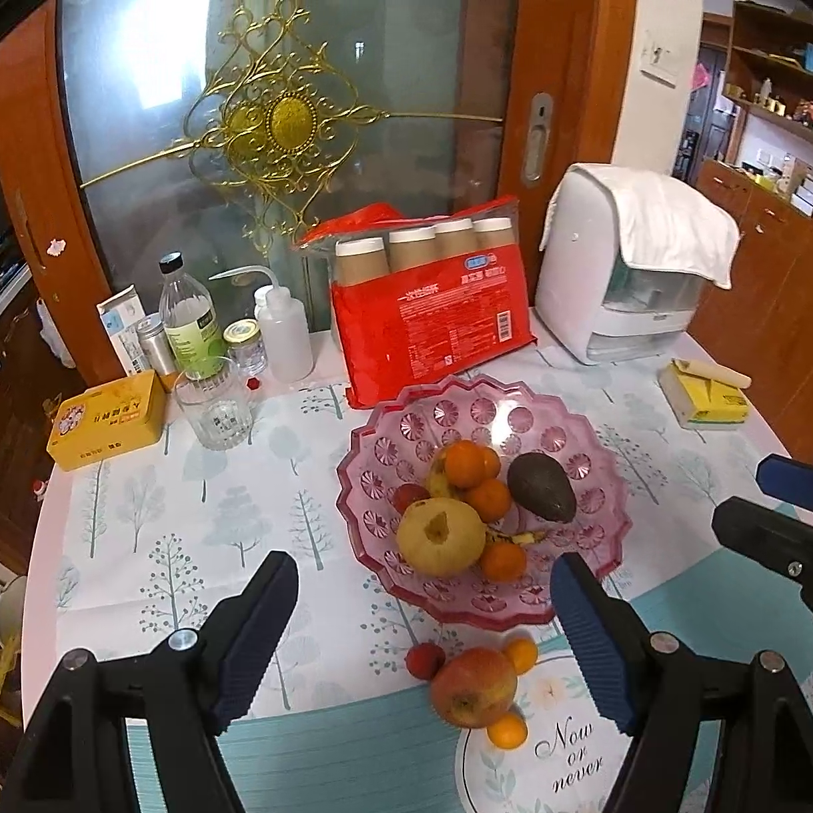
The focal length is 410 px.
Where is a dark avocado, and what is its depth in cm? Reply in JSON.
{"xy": [538, 483], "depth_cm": 38.1}
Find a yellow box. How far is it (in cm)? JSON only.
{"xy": [119, 417], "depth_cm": 42.9}
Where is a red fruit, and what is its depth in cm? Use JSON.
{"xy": [427, 657], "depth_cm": 30.6}
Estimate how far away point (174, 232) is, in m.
0.44
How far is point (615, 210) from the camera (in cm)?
38.2
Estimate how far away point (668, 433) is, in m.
0.51
